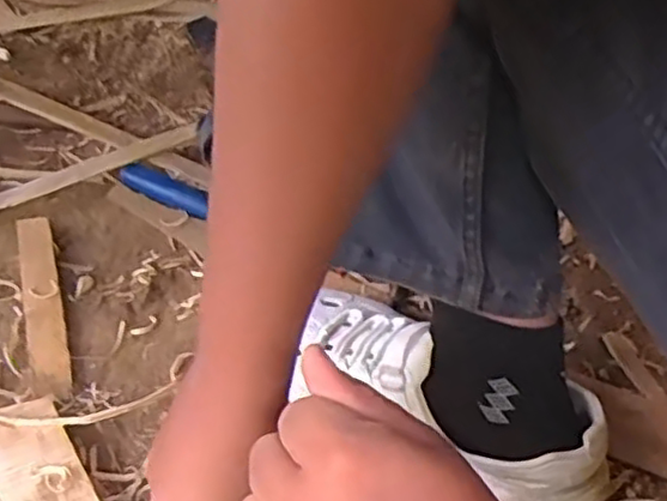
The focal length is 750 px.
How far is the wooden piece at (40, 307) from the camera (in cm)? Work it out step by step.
Edge pixels: (29, 218), (55, 395)
Physical size ≈ 14.7 cm
Size in the image = √((55 - 29)² + (395 - 218)²) = 179 px
Depth = focal length · physical size / size in the image = 750 · 14.7 / 179 = 61.6 cm
